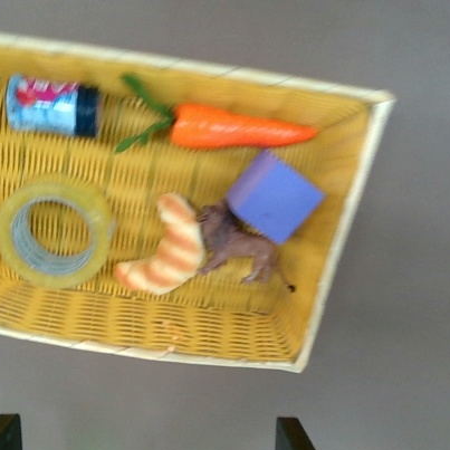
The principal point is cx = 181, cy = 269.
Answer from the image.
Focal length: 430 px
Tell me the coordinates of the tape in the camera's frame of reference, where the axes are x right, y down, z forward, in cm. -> (-13.9, -0.1, 44.5)
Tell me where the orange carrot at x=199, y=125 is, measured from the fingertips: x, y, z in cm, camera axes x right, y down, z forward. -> (2.7, -19.2, 23.4)
